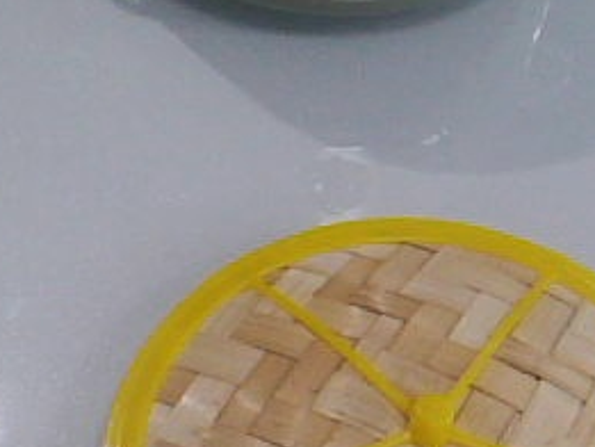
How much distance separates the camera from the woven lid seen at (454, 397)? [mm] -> 373
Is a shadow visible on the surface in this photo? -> Yes, a shadow is visible.
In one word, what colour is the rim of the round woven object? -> Yellow
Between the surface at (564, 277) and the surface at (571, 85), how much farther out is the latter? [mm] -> 105
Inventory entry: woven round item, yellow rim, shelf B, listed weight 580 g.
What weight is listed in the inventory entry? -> 580 g
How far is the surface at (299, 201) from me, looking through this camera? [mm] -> 485
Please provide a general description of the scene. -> A round object of woven, straw-coloured strips with a yellow rim and yellow spokes lies on a smooth, light grey surface. At the top edge, part of a dark, curved object is visible, with a broad shadow below it. The surface shows a few small bright reflections.
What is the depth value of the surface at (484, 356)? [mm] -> 391
